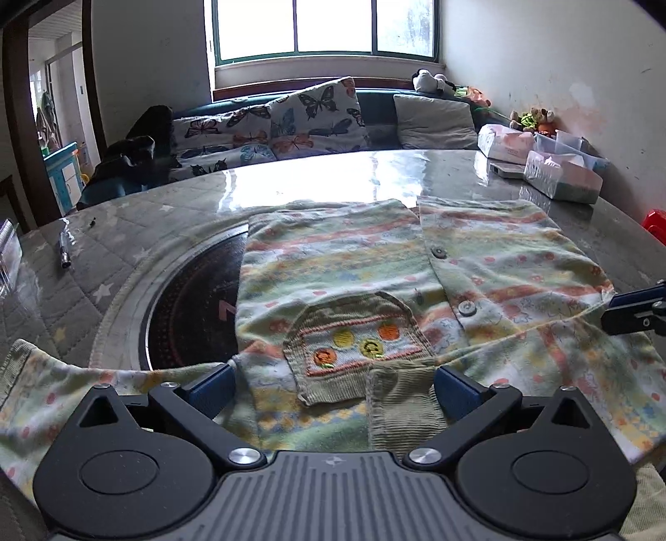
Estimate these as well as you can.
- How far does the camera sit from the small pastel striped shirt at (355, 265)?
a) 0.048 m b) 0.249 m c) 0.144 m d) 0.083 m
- b
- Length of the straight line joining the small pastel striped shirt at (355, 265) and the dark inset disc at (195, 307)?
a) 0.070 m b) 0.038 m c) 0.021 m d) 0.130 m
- d
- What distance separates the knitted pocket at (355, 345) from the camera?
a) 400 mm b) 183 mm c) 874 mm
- b
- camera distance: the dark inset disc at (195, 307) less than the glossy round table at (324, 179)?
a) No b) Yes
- b
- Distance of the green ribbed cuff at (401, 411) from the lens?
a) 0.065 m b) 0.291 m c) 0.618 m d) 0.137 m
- d
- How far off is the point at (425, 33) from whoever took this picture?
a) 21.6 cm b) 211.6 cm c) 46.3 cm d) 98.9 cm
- b
